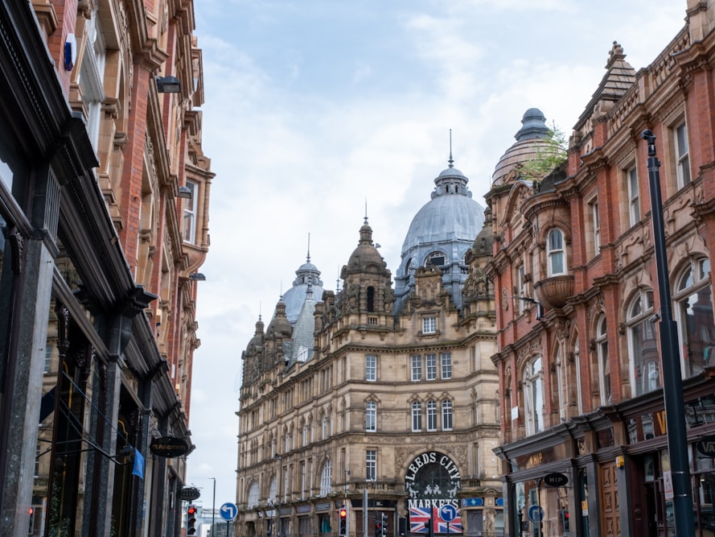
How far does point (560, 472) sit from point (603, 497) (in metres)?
2.90

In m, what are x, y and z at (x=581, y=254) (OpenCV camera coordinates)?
(6.84, -0.42, 27.36)

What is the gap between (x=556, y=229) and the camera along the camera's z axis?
1133 inches

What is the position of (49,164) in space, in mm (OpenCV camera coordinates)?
(-3252, -1095, 9489)

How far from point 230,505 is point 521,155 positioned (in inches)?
744

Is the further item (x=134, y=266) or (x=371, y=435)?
(x=371, y=435)

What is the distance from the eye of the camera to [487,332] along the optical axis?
68.6 meters

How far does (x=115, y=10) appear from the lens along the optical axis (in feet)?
48.3

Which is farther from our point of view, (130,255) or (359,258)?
(359,258)

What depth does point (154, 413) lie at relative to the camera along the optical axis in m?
24.3

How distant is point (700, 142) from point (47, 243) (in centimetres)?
1537

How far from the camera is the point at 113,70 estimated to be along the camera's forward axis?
15.1 meters

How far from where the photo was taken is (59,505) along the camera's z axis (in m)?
12.2

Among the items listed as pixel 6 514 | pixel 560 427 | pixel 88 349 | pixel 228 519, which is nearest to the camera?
pixel 6 514

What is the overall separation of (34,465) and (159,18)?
12984mm

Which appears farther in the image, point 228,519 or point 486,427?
point 486,427

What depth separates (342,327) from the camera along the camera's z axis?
246 feet

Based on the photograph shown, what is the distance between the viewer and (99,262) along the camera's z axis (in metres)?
13.4

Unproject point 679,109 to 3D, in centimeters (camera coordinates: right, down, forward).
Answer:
(774, -383, 2150)

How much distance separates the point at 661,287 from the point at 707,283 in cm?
809

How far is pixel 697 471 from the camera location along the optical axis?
19.4 metres

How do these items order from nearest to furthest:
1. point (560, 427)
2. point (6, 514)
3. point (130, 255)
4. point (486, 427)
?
point (6, 514) → point (130, 255) → point (560, 427) → point (486, 427)

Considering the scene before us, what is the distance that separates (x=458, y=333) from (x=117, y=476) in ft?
184
